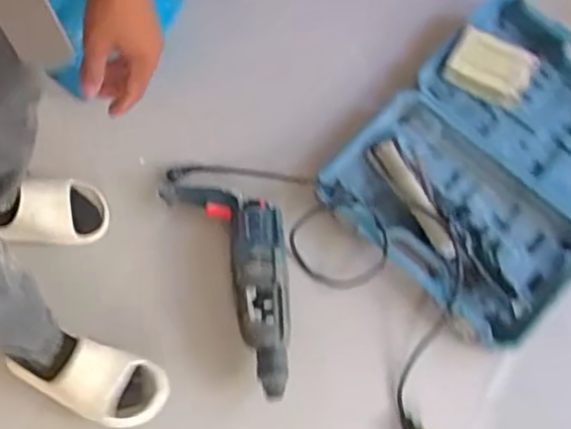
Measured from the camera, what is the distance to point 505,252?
1164 millimetres

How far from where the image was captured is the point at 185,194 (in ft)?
3.789

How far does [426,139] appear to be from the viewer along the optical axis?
1.269m

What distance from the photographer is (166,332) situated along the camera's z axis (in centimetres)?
112.3

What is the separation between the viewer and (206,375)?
110.9 cm

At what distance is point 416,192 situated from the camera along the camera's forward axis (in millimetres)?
1173

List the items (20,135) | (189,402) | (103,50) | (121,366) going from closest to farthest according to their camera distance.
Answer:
1. (103,50)
2. (20,135)
3. (121,366)
4. (189,402)

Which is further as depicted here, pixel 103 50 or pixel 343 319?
pixel 343 319

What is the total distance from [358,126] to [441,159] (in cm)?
17.2

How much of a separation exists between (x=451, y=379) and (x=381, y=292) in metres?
0.181

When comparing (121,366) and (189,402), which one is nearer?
(121,366)

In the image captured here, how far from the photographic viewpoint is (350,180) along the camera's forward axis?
4.007 ft

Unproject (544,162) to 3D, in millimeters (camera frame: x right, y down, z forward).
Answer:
(470, -90, 1279)

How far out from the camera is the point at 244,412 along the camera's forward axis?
1.080m

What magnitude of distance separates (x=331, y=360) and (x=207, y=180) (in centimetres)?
38.0

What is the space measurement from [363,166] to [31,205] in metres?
0.581

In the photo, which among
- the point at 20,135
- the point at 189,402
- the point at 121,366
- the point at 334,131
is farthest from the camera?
the point at 334,131

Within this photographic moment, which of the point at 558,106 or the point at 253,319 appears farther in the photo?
the point at 558,106

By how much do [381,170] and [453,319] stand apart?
0.952ft

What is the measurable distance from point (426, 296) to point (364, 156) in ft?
0.910

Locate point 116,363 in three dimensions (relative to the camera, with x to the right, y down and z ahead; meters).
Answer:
(-0.255, 0.226, 0.972)

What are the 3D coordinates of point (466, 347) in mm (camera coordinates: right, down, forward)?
(291, 220, 1099)

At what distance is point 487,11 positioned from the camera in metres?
1.366
